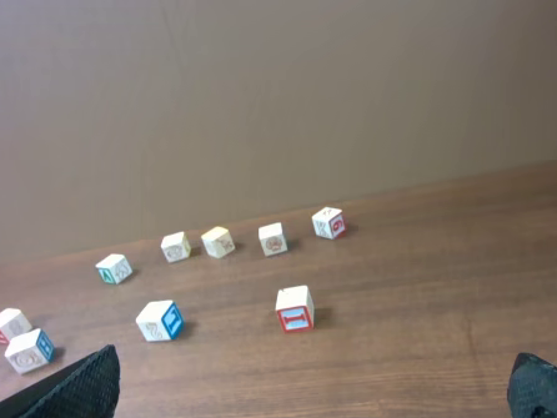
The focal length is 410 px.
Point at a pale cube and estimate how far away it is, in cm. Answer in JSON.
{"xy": [31, 348], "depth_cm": 42.0}
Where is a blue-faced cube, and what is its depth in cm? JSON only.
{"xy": [161, 322], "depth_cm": 40.8}
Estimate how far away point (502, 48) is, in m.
0.52
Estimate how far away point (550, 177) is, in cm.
53.8
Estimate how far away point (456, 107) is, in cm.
55.5
